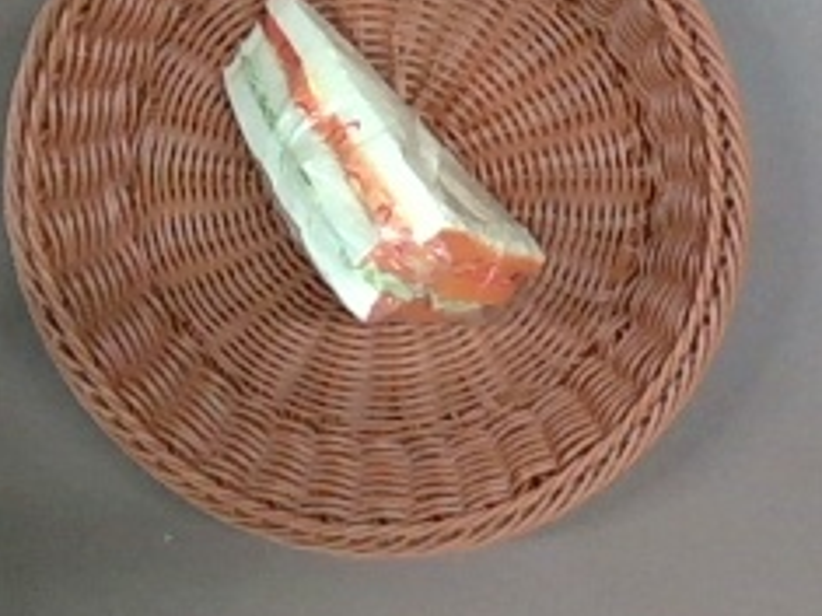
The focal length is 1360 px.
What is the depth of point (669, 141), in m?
0.55
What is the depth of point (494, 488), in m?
0.57
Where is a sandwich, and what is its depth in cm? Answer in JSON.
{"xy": [369, 166], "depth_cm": 47.8}
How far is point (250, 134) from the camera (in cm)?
52.9
